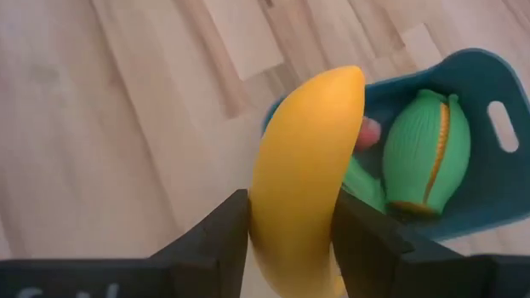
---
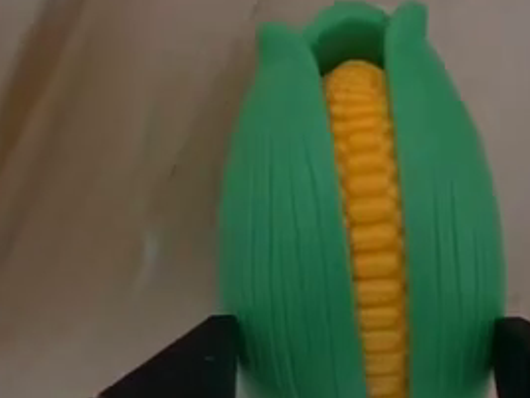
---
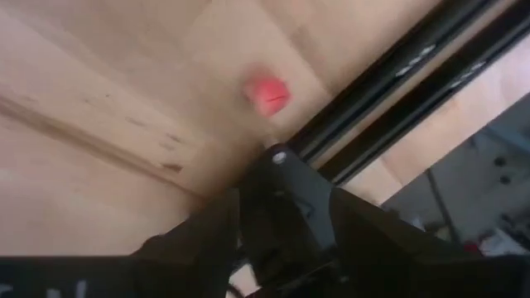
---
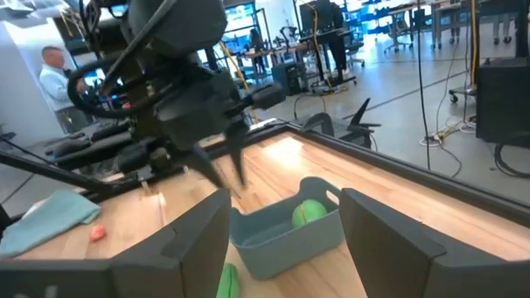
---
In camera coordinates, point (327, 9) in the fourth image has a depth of four hundred twenty-two centimetres.
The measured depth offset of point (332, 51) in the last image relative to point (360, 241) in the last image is four hundred thirty-three centimetres.
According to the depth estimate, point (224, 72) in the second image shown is thirteen centimetres from the camera.
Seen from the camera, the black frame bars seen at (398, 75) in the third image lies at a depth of twenty centimetres.
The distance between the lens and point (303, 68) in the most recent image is four hundred fifty-eight centimetres.
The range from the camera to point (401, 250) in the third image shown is six centimetres.
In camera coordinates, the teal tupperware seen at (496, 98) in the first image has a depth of eighteen centimetres.
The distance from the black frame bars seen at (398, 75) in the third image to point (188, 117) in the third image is sixteen centimetres.
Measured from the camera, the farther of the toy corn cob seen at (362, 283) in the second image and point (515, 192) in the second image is point (515, 192) in the second image.
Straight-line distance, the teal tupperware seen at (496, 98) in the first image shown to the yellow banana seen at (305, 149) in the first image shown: seventeen centimetres.
